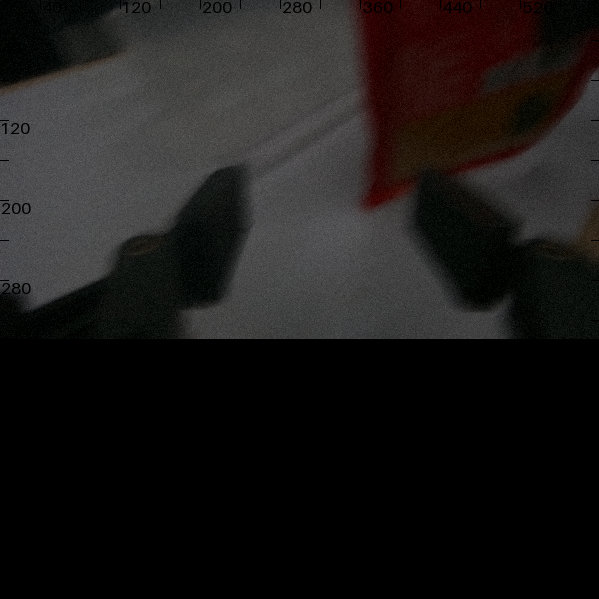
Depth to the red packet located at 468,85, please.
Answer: Its depth is about 0.168 meters.
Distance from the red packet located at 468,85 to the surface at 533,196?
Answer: Just about 0.112 meters.
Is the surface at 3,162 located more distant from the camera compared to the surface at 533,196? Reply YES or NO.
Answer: YES
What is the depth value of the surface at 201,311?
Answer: Around 0.168 meters.
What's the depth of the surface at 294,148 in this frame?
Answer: It's roughly 0.264 meters from the lens.
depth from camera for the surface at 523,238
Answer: Around 0.196 meters.
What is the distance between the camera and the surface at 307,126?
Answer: About 0.286 meters from the camera.
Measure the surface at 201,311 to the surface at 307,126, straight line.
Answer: Close to 0.178 meters.
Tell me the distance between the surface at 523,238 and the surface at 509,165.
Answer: That's roughly 0.070 meters.
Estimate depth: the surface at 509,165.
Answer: Approximately 0.242 meters.
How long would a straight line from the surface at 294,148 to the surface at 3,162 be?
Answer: It comes to 0.251 meters.
